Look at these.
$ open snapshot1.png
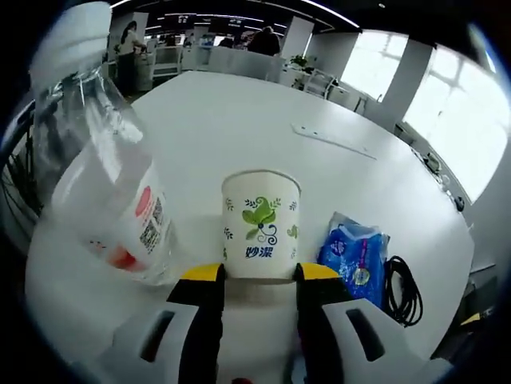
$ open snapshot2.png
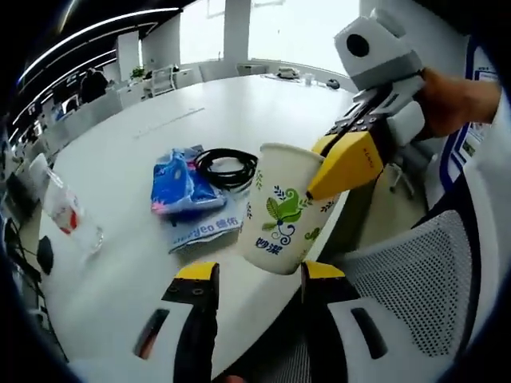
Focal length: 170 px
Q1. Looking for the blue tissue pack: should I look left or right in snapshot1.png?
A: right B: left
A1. A

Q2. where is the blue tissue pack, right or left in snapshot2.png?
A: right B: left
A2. B

